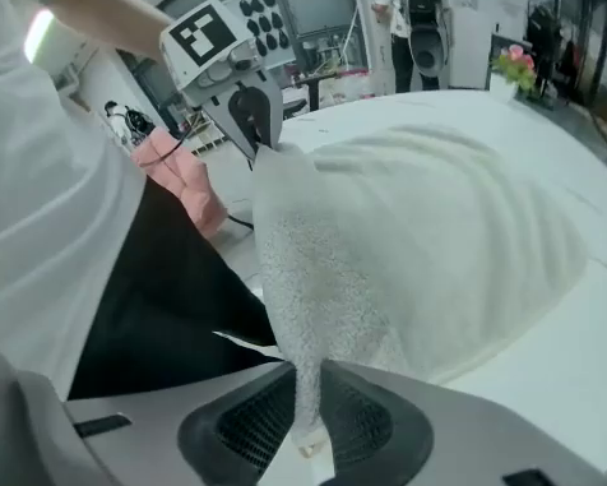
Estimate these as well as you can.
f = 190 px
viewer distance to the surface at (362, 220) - 7.2in
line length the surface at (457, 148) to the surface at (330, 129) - 8.4in
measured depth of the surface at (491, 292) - 4.2in
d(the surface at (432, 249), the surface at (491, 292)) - 2.3in
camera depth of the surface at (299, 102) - 24.5in
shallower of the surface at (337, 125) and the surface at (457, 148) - The surface at (457, 148)
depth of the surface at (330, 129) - 13.2in
